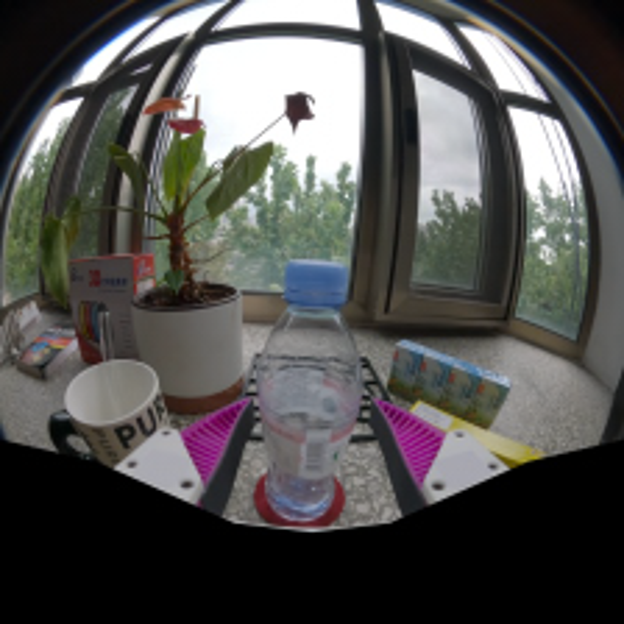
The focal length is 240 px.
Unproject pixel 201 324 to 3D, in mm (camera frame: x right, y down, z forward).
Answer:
(-129, 16, 264)

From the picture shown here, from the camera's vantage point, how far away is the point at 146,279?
33.4 centimetres

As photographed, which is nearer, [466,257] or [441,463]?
[441,463]

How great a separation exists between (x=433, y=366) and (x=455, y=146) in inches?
30.45

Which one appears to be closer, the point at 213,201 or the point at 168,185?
the point at 213,201

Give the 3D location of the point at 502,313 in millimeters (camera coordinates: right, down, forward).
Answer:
(684, 8, 674)

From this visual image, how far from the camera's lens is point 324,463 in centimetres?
12.5

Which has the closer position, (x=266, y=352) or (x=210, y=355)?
(x=266, y=352)

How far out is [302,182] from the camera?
608 millimetres

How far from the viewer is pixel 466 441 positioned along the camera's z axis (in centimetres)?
8.3

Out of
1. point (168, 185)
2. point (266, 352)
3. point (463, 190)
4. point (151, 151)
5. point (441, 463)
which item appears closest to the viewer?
point (441, 463)

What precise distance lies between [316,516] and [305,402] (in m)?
0.15

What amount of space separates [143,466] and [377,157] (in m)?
0.75

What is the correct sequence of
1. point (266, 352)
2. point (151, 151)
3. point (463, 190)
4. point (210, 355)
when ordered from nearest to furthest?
point (266, 352) < point (210, 355) < point (151, 151) < point (463, 190)

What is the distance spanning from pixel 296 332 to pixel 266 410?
5.0 cm

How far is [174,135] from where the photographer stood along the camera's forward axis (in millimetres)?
280

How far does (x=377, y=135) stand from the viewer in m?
0.55

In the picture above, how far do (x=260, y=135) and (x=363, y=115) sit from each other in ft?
1.58

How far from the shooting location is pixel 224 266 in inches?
25.64

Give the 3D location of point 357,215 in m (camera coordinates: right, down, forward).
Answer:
(0.126, -0.263, 0.630)

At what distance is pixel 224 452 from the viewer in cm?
9.0

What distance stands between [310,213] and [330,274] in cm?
58.7

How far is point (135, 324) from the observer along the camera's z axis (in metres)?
0.25
